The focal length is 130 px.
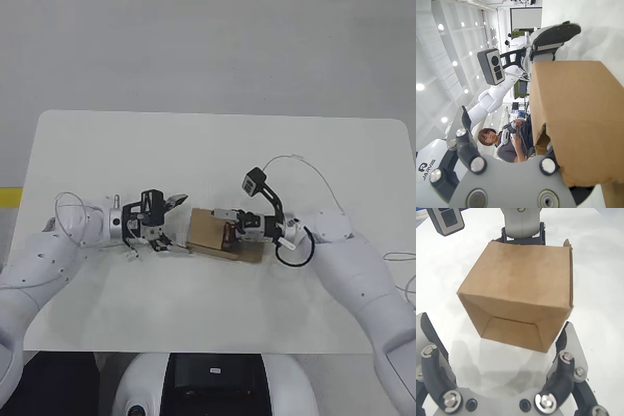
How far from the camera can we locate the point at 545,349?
0.14 meters

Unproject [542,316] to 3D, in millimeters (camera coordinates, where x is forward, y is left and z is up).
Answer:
(97, -16, -3)

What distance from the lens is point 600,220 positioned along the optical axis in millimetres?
370

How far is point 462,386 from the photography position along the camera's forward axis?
0.12 meters

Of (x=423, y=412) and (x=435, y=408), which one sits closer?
(x=423, y=412)

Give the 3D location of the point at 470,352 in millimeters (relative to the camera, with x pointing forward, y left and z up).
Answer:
(141, 58, -48)

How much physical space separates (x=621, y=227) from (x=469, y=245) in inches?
81.73

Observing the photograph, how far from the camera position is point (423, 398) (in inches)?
2.61

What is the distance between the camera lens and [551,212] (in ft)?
1.33

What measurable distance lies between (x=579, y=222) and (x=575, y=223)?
0.050 feet

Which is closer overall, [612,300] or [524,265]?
[524,265]

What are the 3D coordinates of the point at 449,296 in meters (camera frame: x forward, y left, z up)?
(0.193, 0.115, 0.025)

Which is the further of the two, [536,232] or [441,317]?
[441,317]

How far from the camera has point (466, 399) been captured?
0.181ft

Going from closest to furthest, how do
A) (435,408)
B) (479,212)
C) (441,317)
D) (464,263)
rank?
(435,408), (441,317), (464,263), (479,212)

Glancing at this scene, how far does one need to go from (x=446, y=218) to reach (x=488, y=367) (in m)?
0.18

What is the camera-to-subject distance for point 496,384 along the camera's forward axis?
0.403 ft

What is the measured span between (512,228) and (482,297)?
0.10m

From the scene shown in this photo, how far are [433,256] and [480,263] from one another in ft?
0.77

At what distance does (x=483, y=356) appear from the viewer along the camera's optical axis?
5.48 inches

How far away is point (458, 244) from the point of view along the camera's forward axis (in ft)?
0.97

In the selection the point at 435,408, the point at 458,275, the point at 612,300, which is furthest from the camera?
the point at 458,275

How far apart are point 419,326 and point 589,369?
161 millimetres
